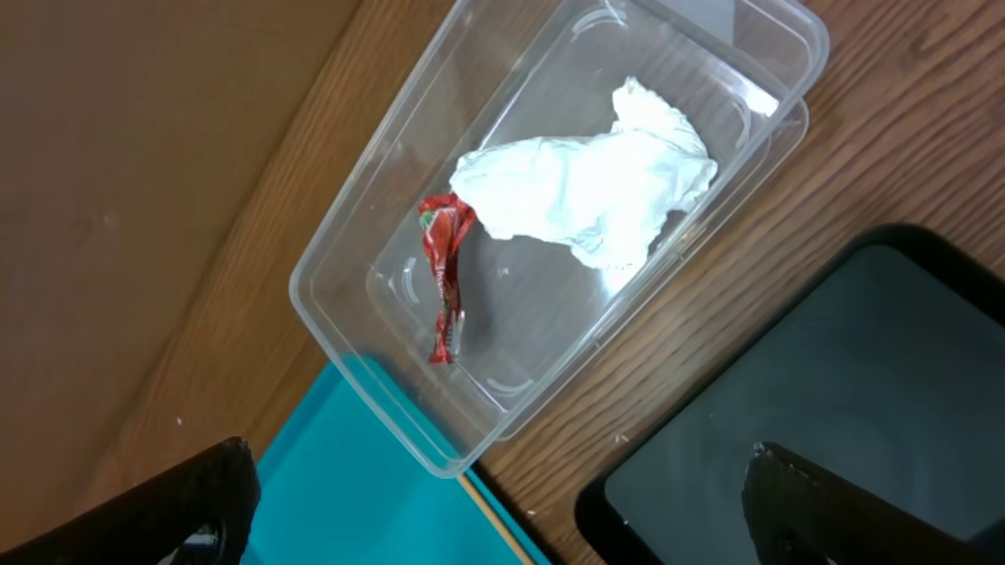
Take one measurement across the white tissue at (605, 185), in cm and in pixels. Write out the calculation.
Physical size: about 15.9 cm
Endpoints: (493, 238), (701, 141)
Size in the image = sqrt((701 - 493)^2 + (238 - 141)^2) = 230 px
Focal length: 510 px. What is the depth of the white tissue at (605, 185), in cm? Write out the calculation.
Depth = focal length * physical size / size in the image = 510 * 15.9 / 230 = 35.3 cm
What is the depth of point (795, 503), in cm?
7.9
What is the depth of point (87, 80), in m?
0.36
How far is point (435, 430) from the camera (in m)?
0.43
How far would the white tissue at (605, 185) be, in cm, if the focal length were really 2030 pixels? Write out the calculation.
Depth = focal length * physical size / size in the image = 2030 * 15.9 / 230 = 140.3 cm
